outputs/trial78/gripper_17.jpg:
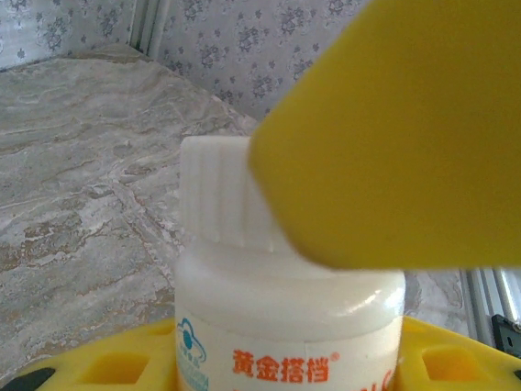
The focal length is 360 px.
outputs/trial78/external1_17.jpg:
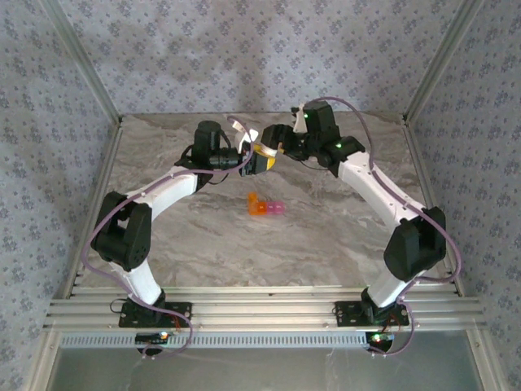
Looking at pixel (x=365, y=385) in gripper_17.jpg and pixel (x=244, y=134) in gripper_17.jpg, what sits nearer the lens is pixel (x=365, y=385) in gripper_17.jpg.
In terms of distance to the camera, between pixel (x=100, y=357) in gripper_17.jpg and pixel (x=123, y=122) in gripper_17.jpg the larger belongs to pixel (x=123, y=122) in gripper_17.jpg.
